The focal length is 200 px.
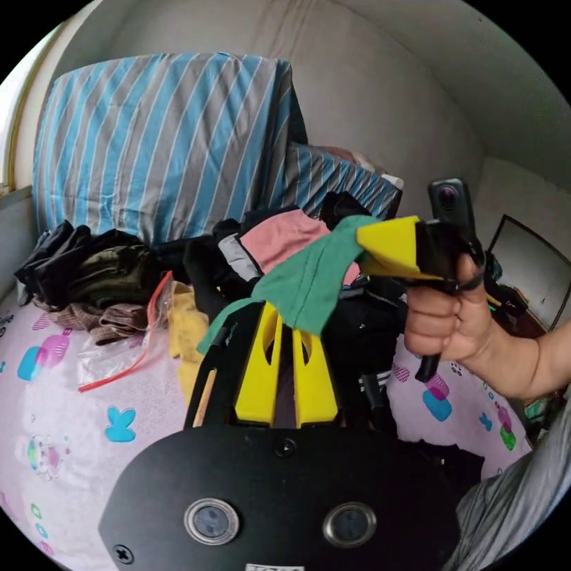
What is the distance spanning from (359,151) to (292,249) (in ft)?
5.138

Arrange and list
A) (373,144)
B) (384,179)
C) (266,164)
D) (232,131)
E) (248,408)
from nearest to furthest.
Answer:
1. (248,408)
2. (232,131)
3. (266,164)
4. (384,179)
5. (373,144)

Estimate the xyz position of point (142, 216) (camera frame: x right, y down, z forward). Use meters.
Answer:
(-0.653, -0.334, 0.737)

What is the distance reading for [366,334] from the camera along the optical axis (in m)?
0.594

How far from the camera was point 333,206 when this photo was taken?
108.6 cm

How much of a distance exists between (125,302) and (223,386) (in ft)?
2.375

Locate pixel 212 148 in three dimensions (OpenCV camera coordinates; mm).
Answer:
(-314, -613, 720)

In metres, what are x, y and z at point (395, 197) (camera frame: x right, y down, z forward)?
(0.902, -0.729, 1.397)

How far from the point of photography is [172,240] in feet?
2.827

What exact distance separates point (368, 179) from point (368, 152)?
736 mm

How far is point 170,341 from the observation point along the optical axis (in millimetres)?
549

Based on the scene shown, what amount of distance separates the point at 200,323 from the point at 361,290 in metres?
0.625

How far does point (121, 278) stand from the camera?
1.771 feet

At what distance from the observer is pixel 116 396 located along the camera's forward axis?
13.77 inches

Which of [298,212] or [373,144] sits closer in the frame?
[298,212]

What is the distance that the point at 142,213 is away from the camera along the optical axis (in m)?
0.731

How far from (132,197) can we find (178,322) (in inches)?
25.30

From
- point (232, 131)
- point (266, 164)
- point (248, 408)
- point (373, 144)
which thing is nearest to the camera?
point (248, 408)

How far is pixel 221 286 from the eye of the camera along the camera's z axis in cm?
74.4

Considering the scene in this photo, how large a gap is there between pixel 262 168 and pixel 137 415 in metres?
1.084

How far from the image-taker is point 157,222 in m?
0.784

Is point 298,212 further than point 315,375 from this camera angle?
Yes

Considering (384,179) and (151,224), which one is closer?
(151,224)
